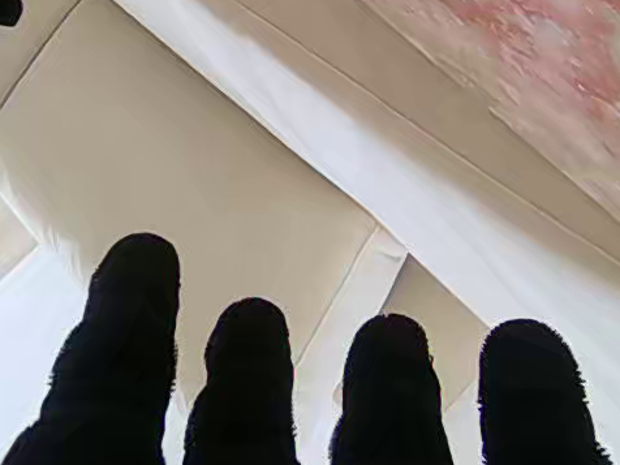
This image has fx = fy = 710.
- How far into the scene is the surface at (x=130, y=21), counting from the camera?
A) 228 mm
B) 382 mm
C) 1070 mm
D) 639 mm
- D
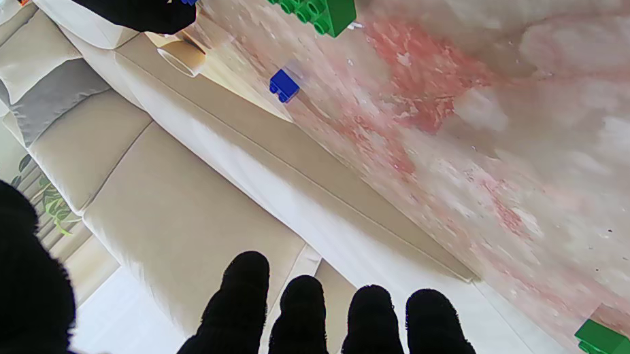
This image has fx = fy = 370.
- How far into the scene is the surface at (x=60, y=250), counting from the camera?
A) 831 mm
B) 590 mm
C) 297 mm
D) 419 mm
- B
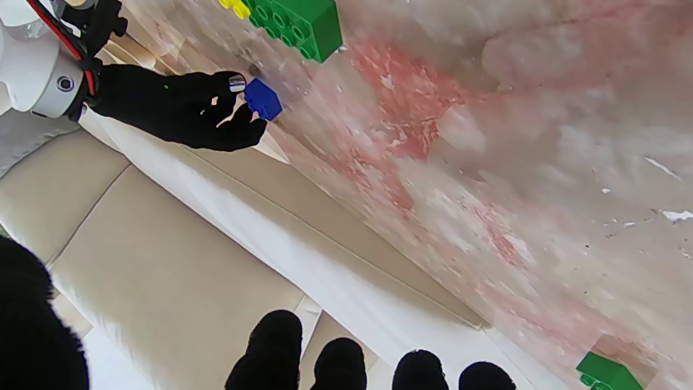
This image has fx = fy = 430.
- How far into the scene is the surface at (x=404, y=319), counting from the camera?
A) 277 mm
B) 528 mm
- B
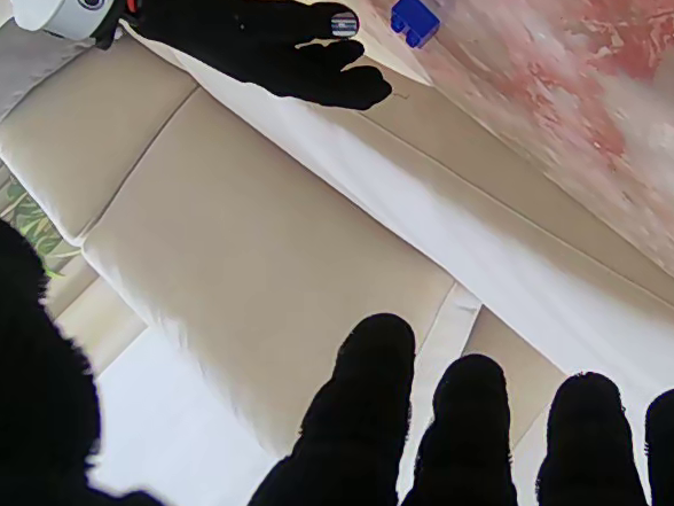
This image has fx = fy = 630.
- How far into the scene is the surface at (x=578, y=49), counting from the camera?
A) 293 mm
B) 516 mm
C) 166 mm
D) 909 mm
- A
